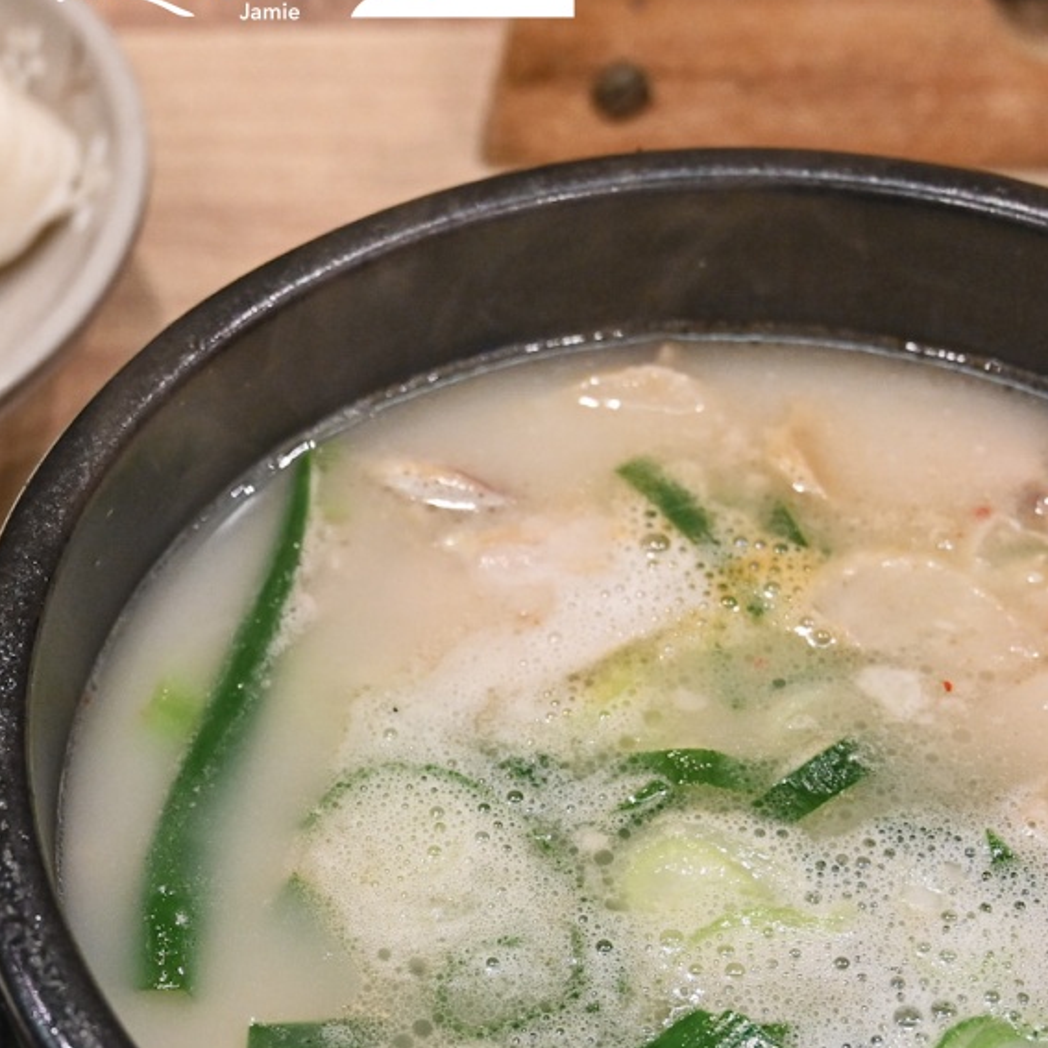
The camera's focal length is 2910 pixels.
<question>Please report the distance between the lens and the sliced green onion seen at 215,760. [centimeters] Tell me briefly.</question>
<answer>The depth of the sliced green onion seen at 215,760 is 31.3 centimeters.</answer>
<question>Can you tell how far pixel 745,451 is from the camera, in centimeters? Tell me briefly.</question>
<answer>From the viewpoint of this photo, pixel 745,451 is 34.0 centimeters away.</answer>
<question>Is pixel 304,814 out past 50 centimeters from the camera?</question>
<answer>no</answer>
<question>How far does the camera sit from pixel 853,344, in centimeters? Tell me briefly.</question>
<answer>Looking through the camera, pixel 853,344 is about 34.6 centimeters away.</answer>
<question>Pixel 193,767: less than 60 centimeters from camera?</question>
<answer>yes</answer>
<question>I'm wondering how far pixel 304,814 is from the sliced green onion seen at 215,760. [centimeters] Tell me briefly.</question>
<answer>From the sliced green onion seen at 215,760 to pixel 304,814 it is 1.2 centimeters.</answer>
